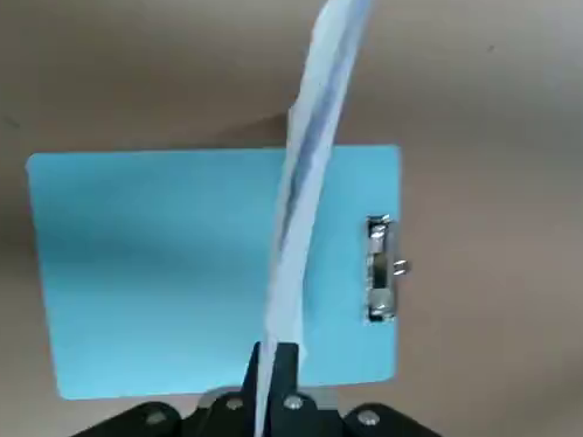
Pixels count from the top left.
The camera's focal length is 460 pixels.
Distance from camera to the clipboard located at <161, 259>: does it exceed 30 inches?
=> Nope.
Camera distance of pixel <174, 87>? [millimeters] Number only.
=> 366
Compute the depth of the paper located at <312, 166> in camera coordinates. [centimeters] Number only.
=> 11.1
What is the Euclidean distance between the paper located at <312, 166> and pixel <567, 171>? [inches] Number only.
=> 15.1
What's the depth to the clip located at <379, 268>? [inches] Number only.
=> 16.0
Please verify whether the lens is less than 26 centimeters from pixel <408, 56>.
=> Nope.
